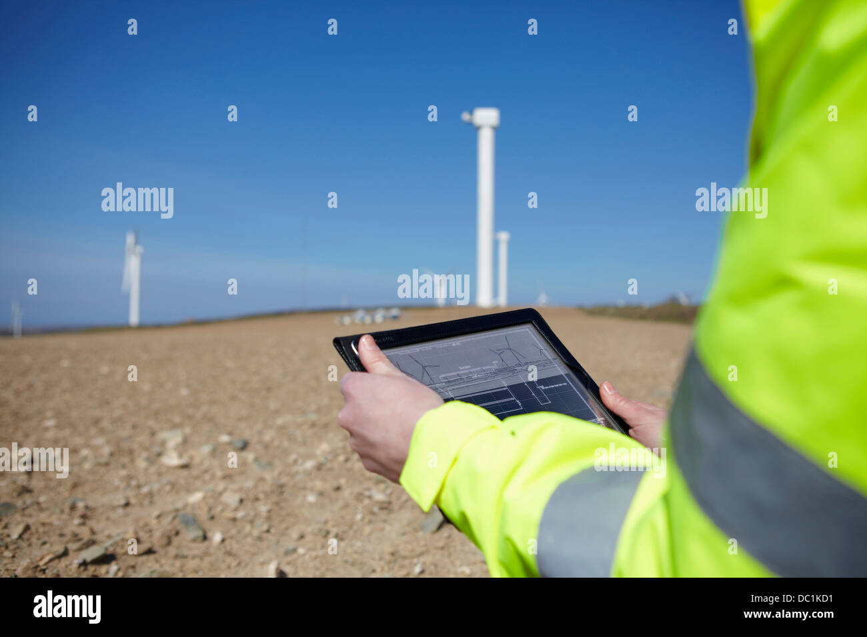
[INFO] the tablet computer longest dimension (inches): 9
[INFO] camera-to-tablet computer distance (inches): 23
